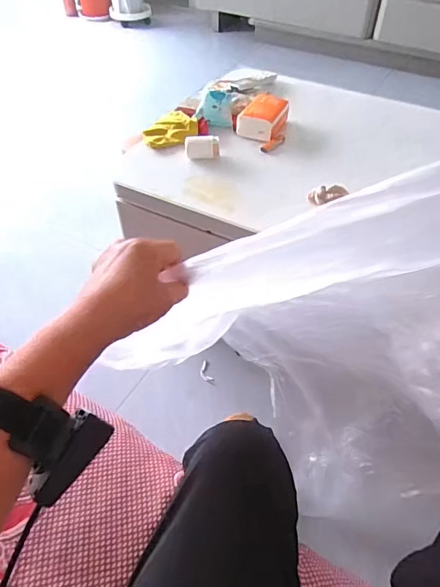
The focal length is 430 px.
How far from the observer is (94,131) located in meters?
2.299

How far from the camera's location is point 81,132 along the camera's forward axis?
2.282 metres

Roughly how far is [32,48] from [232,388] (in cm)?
209.8

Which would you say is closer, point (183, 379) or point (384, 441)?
point (384, 441)

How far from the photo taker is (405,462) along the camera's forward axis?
75.4 cm

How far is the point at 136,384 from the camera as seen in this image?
115.0cm

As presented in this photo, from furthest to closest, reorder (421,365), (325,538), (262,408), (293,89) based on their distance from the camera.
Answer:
(293,89) → (262,408) → (325,538) → (421,365)

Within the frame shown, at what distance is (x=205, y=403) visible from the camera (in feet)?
3.590

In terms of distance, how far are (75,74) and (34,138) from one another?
0.428m

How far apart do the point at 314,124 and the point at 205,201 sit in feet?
1.990

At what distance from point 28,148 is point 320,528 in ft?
6.999

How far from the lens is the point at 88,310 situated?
1.041 ft

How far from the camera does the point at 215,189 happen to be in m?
0.954

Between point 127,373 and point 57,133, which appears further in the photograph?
point 57,133

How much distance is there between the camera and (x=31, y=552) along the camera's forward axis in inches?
19.26

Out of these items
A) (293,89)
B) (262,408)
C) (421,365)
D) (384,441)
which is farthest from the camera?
(293,89)

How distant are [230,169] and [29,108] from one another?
1.698 meters

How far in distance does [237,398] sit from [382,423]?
42.6cm

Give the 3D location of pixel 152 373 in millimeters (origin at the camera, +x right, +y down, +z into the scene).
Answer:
(-180, 215, 1158)

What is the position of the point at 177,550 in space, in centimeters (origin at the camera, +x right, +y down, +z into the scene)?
(-4.5, 27.2, 45.8)

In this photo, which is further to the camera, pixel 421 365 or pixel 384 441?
pixel 384 441

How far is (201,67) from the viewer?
2.608 m

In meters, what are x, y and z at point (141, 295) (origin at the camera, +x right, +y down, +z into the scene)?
(-0.063, 0.001, 0.352)
